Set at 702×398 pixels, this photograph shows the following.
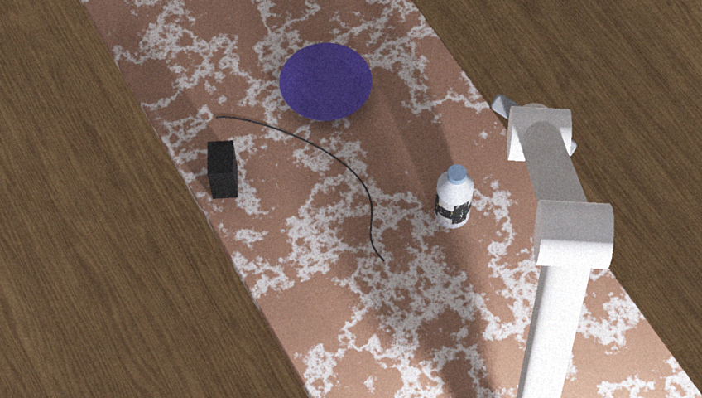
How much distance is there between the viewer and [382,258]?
203.5 cm

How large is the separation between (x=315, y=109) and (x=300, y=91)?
1.83 inches

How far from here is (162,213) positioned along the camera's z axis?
9.927 feet

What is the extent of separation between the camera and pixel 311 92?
2.19m

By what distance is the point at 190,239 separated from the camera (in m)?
2.99

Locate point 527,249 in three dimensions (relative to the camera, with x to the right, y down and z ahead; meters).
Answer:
(0.290, 0.083, 2.043)

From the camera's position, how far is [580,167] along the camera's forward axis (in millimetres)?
3075

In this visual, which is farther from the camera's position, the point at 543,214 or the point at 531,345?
the point at 531,345

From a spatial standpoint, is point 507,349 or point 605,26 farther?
point 605,26

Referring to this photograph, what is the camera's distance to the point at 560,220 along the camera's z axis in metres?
1.36

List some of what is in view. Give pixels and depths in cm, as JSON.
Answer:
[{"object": "bottle", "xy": [454, 197], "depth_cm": 197.7}]

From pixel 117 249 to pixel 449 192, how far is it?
1239 millimetres

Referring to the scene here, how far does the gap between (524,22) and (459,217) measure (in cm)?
137.4

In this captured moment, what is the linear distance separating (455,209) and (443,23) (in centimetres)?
136.9

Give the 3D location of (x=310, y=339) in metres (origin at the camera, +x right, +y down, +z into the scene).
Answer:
(-0.065, 0.222, 1.973)

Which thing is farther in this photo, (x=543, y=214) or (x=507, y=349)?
(x=507, y=349)

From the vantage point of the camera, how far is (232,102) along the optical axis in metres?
2.18

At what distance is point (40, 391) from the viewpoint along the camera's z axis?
2814mm
